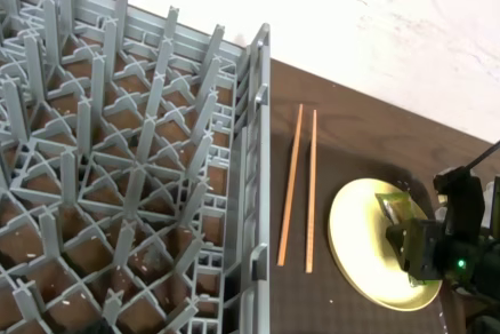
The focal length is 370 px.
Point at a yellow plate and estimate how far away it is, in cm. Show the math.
Location: (363, 252)
Edges: (348, 183), (405, 310)
Apparent span = √((405 - 348)² + (310 - 183)²) = 139 px
Real span ≈ 17.7 cm
Depth = focal length × real span / apparent span = 370 × 17.7 / 139 = 47.1 cm
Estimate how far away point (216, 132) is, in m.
0.458
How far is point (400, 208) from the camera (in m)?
0.530
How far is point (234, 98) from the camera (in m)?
0.481
